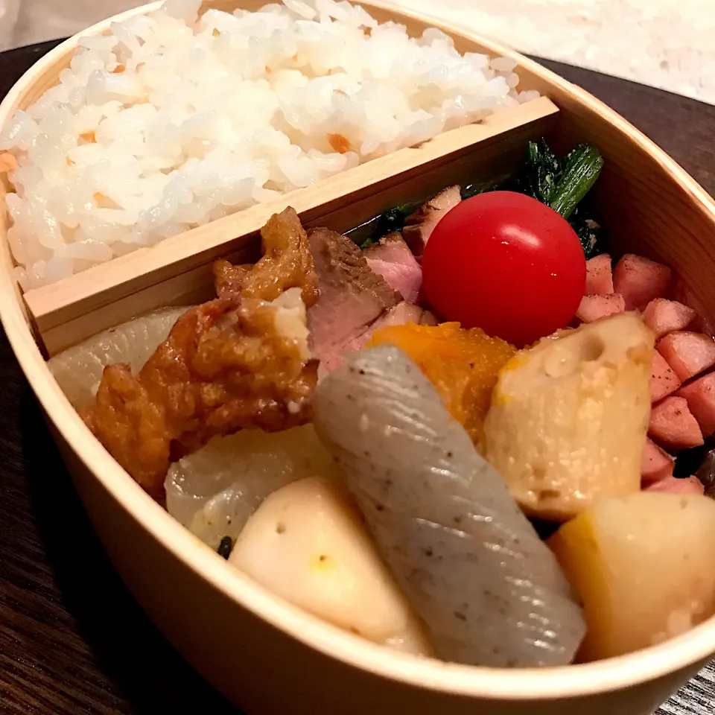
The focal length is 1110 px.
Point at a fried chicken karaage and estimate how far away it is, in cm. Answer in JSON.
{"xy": [219, 366], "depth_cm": 17.9}
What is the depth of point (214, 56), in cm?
24.2
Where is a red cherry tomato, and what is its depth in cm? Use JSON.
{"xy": [504, 267], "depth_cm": 20.3}
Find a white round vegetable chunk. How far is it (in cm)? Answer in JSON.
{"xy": [325, 564], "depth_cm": 16.3}
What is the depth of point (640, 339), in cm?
17.9
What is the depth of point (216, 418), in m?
0.179
